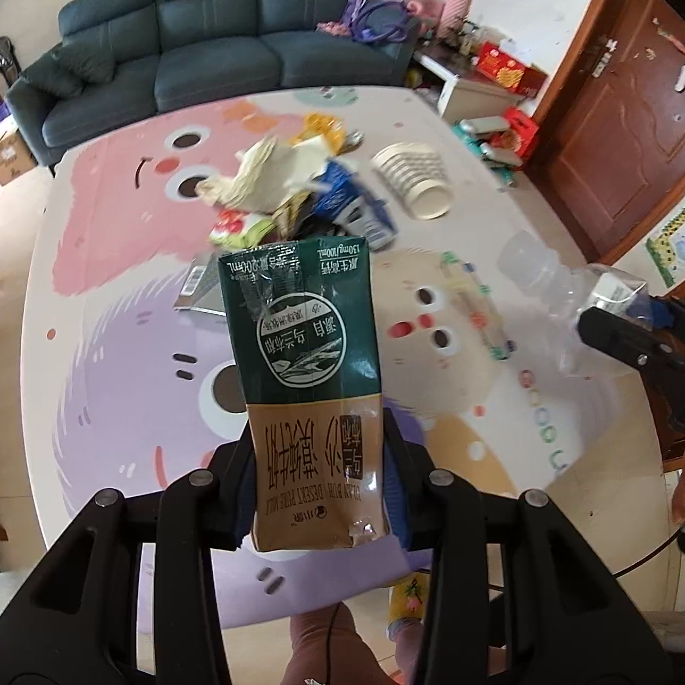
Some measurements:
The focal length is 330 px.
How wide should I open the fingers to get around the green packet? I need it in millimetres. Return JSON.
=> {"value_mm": 41}
